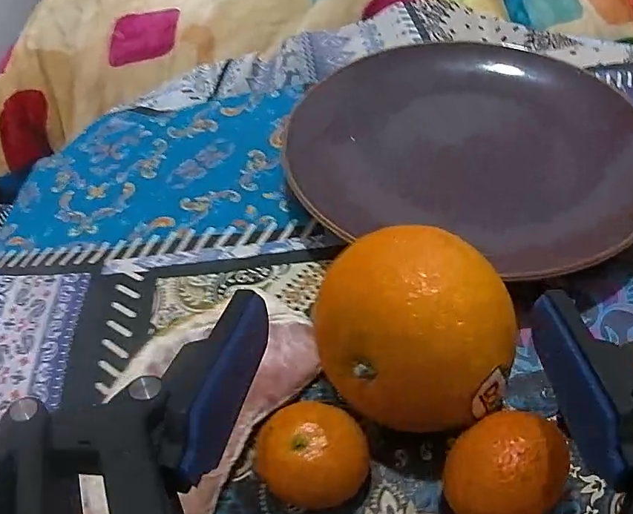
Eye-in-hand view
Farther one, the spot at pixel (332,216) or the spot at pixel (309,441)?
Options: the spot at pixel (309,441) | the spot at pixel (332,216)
the spot at pixel (332,216)
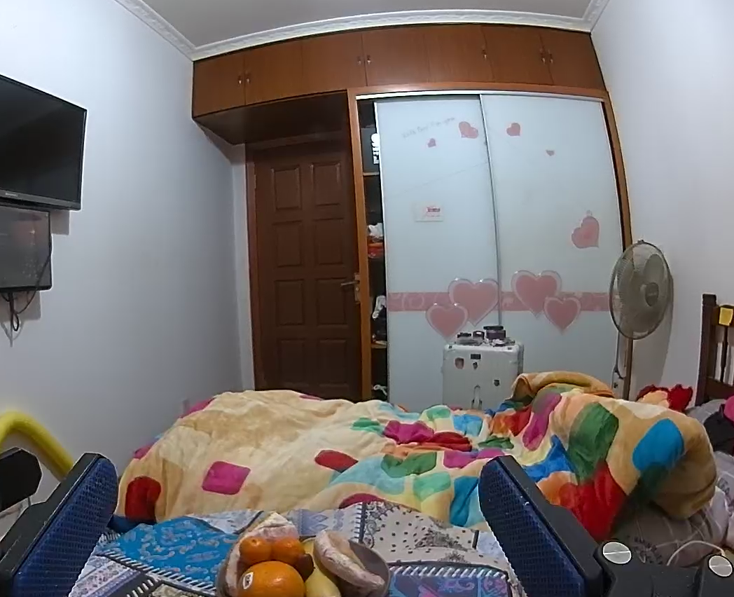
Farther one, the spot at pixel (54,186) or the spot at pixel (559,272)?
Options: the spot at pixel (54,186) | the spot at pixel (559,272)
the spot at pixel (559,272)
